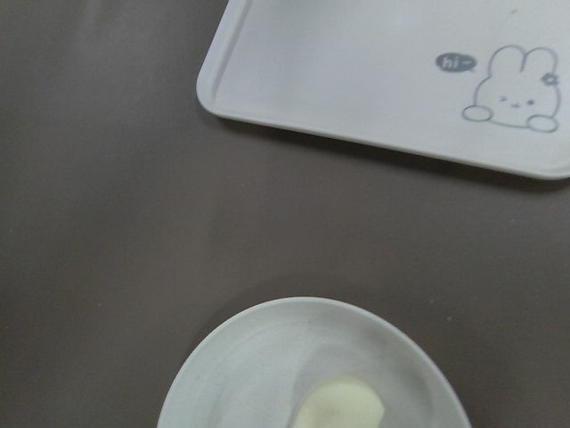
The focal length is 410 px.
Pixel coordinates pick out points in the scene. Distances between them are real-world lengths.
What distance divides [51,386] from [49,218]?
0.482ft

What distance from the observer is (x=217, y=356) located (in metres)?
0.277

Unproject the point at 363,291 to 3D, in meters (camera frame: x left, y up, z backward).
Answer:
(-0.053, -0.054, -0.282)

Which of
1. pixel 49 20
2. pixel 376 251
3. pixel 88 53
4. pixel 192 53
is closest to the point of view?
pixel 376 251

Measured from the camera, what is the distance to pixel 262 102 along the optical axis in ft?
1.135

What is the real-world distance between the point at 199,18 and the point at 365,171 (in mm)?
229

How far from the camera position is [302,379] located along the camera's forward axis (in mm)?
273

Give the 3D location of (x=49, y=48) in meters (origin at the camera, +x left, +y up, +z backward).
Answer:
(0.259, 0.179, -0.449)

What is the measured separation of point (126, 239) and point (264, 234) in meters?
0.126

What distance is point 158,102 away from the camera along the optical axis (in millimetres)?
382

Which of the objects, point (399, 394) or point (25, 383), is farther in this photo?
point (25, 383)

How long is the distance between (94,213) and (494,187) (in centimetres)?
32.5

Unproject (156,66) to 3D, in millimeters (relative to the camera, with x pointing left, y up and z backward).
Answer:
(124, 140, -395)

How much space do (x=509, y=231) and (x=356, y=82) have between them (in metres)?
0.157

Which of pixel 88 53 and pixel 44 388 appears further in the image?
pixel 88 53

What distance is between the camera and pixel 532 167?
0.884ft

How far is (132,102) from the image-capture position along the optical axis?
0.391m

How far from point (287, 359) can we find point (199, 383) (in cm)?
6.1

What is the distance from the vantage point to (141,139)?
1.234 ft

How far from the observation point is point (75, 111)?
411mm

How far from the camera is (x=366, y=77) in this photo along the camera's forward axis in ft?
1.062

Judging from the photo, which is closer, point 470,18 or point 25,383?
point 470,18

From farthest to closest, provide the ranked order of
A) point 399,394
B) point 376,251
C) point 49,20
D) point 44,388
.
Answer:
point 49,20
point 44,388
point 376,251
point 399,394
